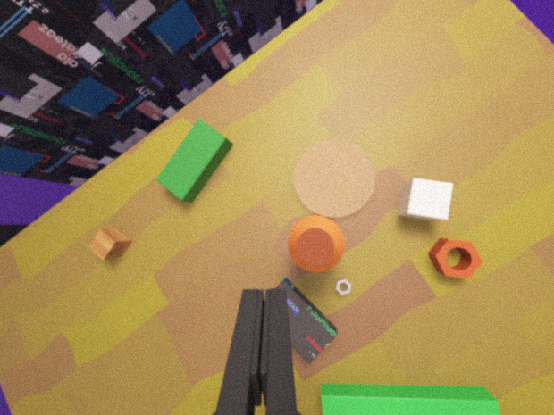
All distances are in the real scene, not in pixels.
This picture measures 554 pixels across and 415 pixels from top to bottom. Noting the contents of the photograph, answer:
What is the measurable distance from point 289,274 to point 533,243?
269 millimetres

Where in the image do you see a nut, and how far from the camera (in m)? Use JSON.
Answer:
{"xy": [343, 290], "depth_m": 0.285}

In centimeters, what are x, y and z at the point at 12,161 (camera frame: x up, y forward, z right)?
(10.7, 54.9, -60.5)

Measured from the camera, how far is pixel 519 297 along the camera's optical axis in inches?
10.11

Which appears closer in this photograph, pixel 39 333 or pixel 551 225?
pixel 551 225

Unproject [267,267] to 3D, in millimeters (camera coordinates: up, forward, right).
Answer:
(-77, 307, -12)

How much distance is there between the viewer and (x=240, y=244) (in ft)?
1.035

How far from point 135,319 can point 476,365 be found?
42.1cm

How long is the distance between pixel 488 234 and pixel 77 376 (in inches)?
22.39

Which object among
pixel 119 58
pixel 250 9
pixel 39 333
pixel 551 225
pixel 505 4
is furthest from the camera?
pixel 250 9

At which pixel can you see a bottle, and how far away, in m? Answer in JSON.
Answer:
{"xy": [315, 244], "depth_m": 0.188}

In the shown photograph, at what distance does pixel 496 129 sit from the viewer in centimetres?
27.1

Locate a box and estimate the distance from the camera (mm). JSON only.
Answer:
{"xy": [306, 324], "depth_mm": 274}

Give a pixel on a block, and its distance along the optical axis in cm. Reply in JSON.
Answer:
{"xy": [425, 199], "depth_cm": 24.5}

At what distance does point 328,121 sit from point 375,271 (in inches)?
7.65

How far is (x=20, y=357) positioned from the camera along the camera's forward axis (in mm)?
365

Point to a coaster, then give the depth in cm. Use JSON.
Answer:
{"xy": [334, 178], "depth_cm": 29.5}

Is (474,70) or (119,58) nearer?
(474,70)

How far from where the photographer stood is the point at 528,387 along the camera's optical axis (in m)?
0.250

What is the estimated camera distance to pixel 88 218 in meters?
0.360

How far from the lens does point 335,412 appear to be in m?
0.261

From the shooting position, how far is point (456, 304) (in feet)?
0.876
